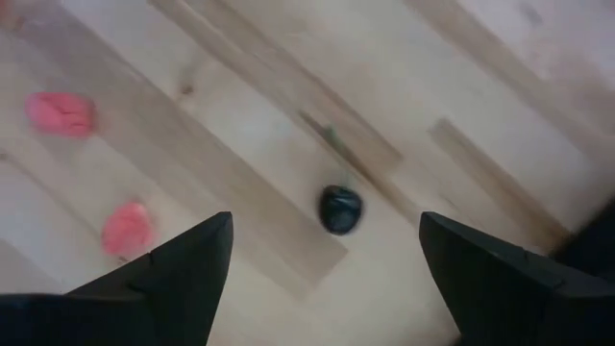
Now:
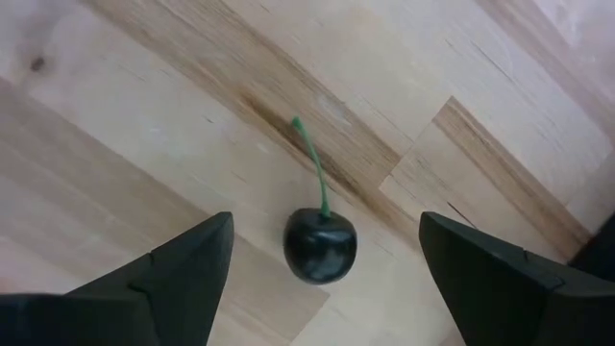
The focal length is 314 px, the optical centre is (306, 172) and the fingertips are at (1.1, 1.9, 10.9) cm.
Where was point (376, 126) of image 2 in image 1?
[386, 134]
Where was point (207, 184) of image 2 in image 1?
[273, 165]
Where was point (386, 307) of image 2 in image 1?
[388, 264]
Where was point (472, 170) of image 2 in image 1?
[459, 171]
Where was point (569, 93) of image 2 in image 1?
[543, 115]
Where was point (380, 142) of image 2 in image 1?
[388, 145]
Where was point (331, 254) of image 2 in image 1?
[345, 213]
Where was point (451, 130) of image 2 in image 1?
[442, 141]
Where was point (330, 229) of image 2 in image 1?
[346, 197]
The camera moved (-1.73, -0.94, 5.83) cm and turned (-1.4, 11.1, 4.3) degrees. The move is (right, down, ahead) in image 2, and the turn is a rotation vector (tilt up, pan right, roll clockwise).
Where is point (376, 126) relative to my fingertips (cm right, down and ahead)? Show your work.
Match in image 1: (386, 134)
Lens distortion: small
With the camera's turn undone = (386, 134) rotated by (1.4, -11.1, -4.3) degrees = (320, 124)
Parallax in x = 320 − 376 = -56 px
Pixels from centre = 320 − 306 = 14 px
Depth = (focal length × move right − pixels from centre × move ahead) / parallax = (314 × (-1.73) − 14 × 5.83) / (-56) = (-543.22 − 81.62) / (-56) = -624.84 / (-56) = 11.2 cm
Right of the camera = (x − centre x) × depth / focal length = (376 − 306) × 11.2 / 314 = 2.5 cm
Down from the camera = (y − centre y) × depth / focal length = (126 − 172) × 11.2 / 314 = -1.6 cm
Offset = (right, down, depth) − fingertips = (2.5, -1.6, 11.2) − (1.1, 1.9, 10.9) = (1.4, -3.5, 0.3) cm
Would closing now pinch that exact spot? no
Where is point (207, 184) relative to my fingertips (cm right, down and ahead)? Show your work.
Match in image 1: (273, 165)
Lens distortion: small
With the camera's turn undone = (273, 165) rotated by (1.4, -11.1, -4.3) degrees = (209, 162)
Parallax in y = 162 − 184 = -22 px
Pixels from centre = 162 − 172 = -10 px
Depth = (focal length × move down − pixels from centre × move ahead) / parallax = (314 × (-0.94) − (-10) × 5.83) / (-22) = (-295.16 − (-58.3)) / (-22) = -236.86 / (-22) = 10.8 cm
Right of the camera = (x − centre x) × depth / focal length = (207 − 306) × 10.8 / 314 = -3.4 cm
Down from the camera = (y − centre y) × depth / focal length = (184 − 172) × 10.8 / 314 = 0.4 cm
Offset = (right, down, depth) − fingertips = (-3.4, 0.4, 10.8) − (1.1, 1.9, 10.9) = (-4.5, -1.5, -0.1) cm
Would closing now pinch that exact spot? maybe
